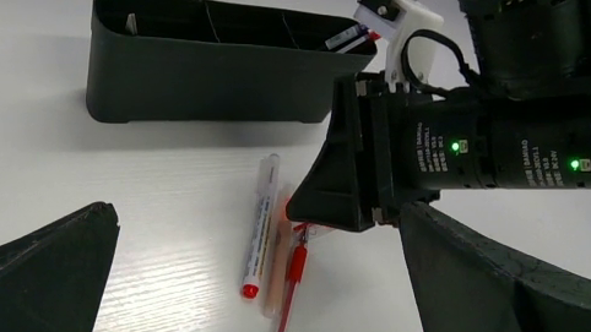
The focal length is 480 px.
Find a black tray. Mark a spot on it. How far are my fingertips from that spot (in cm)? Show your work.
Where the fingertips would meet: pixel (256, 211), depth ≈ 14.9 cm
Black tray: pixel (205, 83), depth ≈ 38.6 cm
Ahead = object depth − fingertip depth = 38.6 − 14.9 = 23.7 cm
Right of the fingertips ≈ -5.1 cm
Down from the fingertips ≈ -7.6 cm
Straight-line distance = √(ahead² + right² + down²) = √(23.7² + (-5.1)² + (-7.6)²) = 25.4 cm
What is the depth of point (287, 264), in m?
0.376
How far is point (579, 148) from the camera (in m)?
0.227
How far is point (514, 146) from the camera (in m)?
0.244
